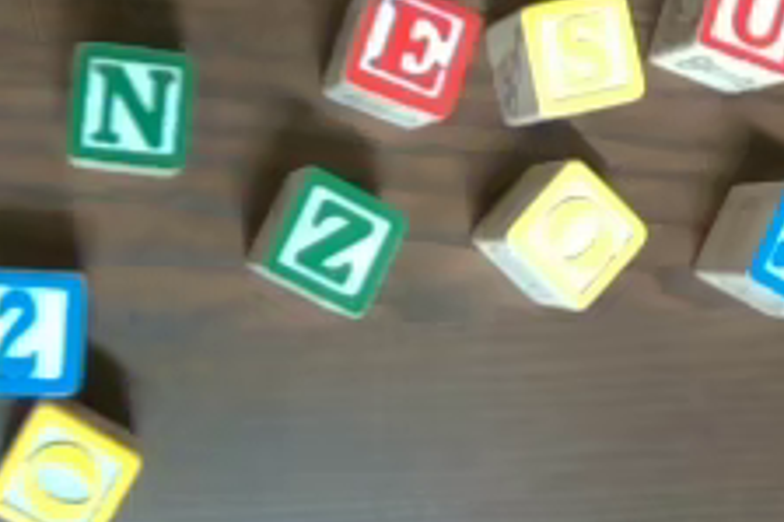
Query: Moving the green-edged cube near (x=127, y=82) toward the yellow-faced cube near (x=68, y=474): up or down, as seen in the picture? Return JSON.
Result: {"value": "down"}
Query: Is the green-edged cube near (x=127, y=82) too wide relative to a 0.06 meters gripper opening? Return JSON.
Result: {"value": false}
